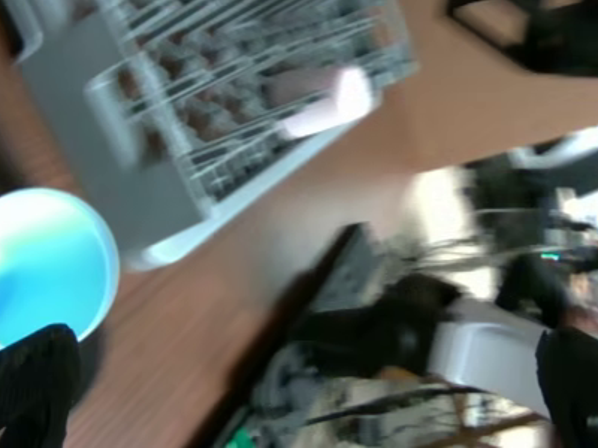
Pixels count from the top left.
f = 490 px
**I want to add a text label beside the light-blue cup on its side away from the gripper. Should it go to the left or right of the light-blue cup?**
left

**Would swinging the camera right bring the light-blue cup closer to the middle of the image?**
no

